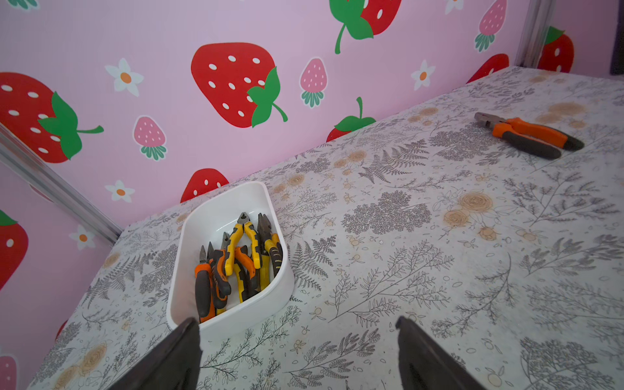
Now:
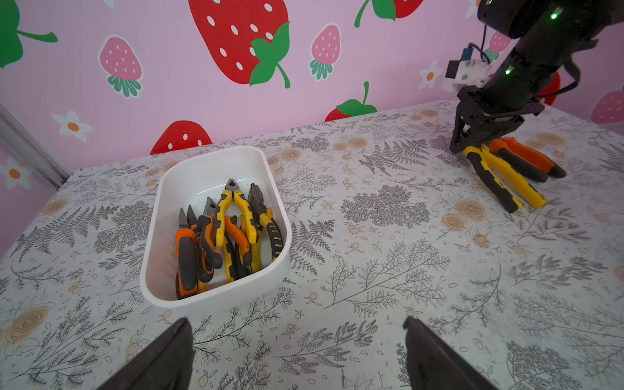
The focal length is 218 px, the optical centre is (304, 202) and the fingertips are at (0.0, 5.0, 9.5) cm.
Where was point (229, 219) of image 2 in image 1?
[240, 249]
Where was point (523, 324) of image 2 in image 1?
[538, 317]
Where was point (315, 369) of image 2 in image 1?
[321, 381]
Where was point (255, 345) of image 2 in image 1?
[267, 363]
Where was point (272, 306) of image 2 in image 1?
[281, 325]
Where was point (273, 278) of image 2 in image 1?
[275, 298]
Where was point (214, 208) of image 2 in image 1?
[227, 241]
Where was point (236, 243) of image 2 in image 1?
[247, 270]
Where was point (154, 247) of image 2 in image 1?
[178, 283]
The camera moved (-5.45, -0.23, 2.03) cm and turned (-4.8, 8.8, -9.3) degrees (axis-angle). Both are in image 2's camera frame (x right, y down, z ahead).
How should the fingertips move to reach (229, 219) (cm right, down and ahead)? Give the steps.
Match in image 1: (240, 249)
Lens distortion: small
With the camera's turn undone = (240, 249) rotated by (4.8, -8.8, 9.3) degrees = (197, 218)
Parallax in x = 197 − 229 = -32 px
Pixels from centre = 197 − 304 = -107 px
Depth = (focal length × move right − pixels from centre × move ahead) / parallax = (218 × (-5.45) − (-107) × 2.03) / (-32) = (-1188.1 − (-217.21)) / (-32) = -970.89 / (-32) = 30.3 cm
Right of the camera ≈ -10.4 cm
Down from the camera ≈ 2.2 cm
Offset = (right, down, depth) − fingertips = (-10.4, 2.2, 30.3) − (0.0, 5.0, 9.5) = (-10.4, -2.8, 20.8) cm
Between the fingers? no
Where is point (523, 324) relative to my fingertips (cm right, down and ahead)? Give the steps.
Match in image 1: (538, 317)
Lens distortion: small
With the camera's turn undone = (538, 317) rotated by (4.8, -8.8, 9.3) degrees = (453, 310)
Parallax in x = 453 − 523 = -70 px
Pixels from centre = 453 − 304 = 149 px
Depth = (focal length × move right − pixels from centre × move ahead) / parallax = (218 × (-5.45) − 149 × 2.03) / (-70) = (-1188.1 − 302.47) / (-70) = -1490.57 / (-70) = 21.3 cm
Right of the camera ≈ 21.4 cm
Down from the camera ≈ 11.1 cm
Offset = (right, down, depth) − fingertips = (21.4, 11.1, 21.3) − (0.0, 5.0, 9.5) = (21.4, 6.1, 11.8) cm
Between the fingers? no
